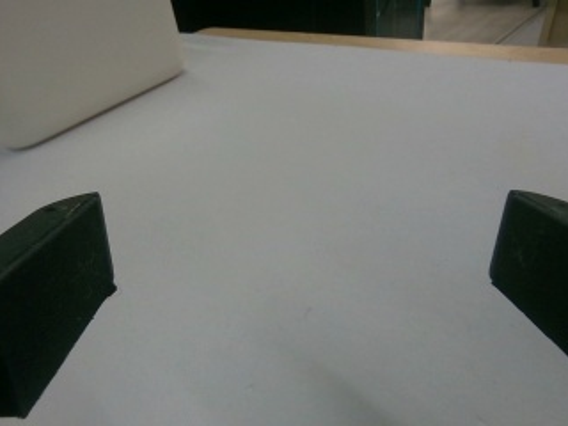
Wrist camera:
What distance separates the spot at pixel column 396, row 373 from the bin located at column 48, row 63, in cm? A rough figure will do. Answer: 41 cm
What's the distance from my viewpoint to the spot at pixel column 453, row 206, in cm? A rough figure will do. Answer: 22 cm
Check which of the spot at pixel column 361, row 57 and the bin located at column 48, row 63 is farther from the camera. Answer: the spot at pixel column 361, row 57
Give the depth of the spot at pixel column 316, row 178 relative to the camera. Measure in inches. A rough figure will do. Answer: 10 in
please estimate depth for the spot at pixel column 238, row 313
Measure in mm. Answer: 186 mm
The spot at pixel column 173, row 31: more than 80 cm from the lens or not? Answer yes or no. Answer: no
